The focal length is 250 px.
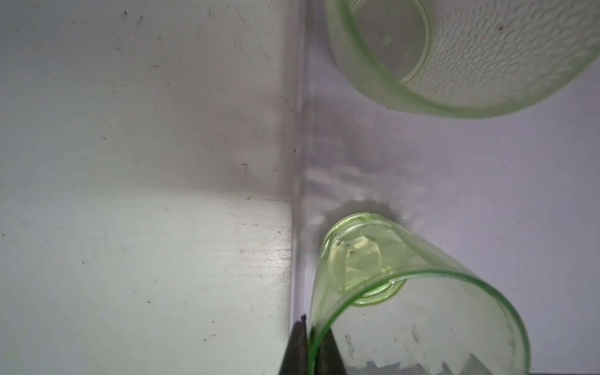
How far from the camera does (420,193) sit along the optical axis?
0.478 feet

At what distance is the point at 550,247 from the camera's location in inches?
5.92

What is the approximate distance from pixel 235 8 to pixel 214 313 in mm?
167

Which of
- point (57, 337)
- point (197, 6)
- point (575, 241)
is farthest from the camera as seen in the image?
point (57, 337)

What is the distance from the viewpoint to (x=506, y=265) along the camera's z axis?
15.4cm

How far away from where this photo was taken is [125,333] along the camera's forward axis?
0.568 ft

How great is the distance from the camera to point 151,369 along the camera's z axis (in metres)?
0.180

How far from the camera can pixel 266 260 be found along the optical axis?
16.0cm

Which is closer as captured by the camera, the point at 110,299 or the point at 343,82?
the point at 343,82

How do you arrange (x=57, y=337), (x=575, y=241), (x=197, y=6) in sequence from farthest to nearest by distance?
(x=57, y=337)
(x=575, y=241)
(x=197, y=6)

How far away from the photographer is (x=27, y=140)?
0.475ft

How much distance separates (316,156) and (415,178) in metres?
0.058

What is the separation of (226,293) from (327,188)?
0.091m

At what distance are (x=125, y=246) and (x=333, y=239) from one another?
12.6cm

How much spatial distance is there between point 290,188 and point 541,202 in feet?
0.487

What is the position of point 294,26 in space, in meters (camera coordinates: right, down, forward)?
(-0.002, -0.077, 0.130)

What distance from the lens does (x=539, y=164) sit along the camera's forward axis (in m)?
0.139

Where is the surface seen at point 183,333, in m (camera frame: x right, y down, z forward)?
(-0.077, 0.091, 0.173)

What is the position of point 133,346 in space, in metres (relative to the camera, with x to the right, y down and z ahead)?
(-0.112, 0.101, 0.176)

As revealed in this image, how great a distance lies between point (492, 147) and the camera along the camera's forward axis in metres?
0.138

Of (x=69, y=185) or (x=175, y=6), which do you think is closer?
(x=175, y=6)

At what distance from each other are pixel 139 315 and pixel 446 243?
7.88 inches

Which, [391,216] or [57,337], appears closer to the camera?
[391,216]
